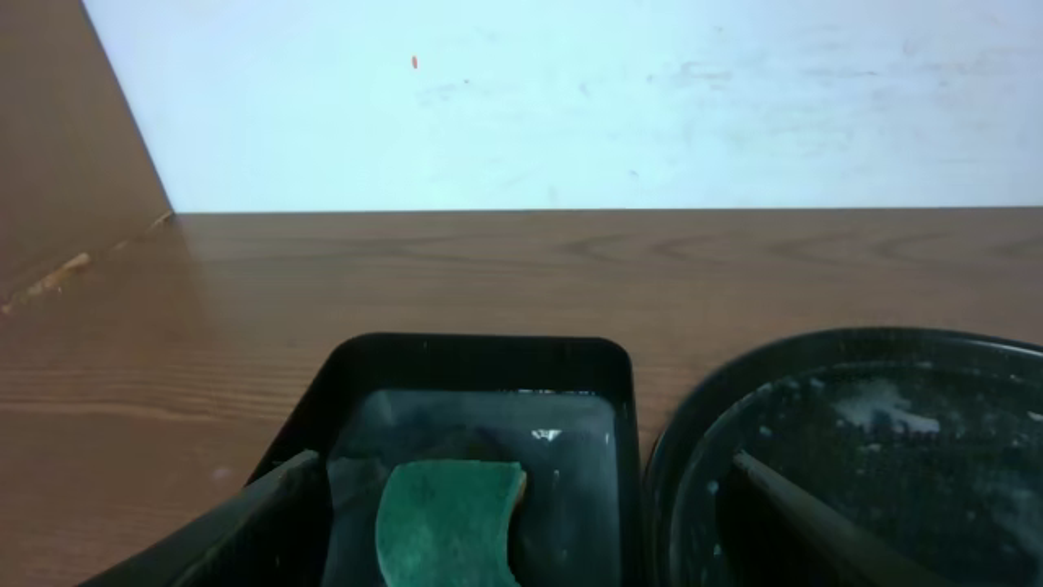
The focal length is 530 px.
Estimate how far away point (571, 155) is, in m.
0.585
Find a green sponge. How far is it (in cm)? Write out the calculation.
Position in the image: (450, 498)
Opposite edges: (377, 523), (509, 523)
Size in pixels = 509 - 377 = 132 px
Physical size ≈ 6.2 cm
Depth = focal length × physical size / size in pixels = 530 × 6.2 / 132 = 24.9 cm
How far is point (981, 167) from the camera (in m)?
0.543
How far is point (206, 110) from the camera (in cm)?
61.0
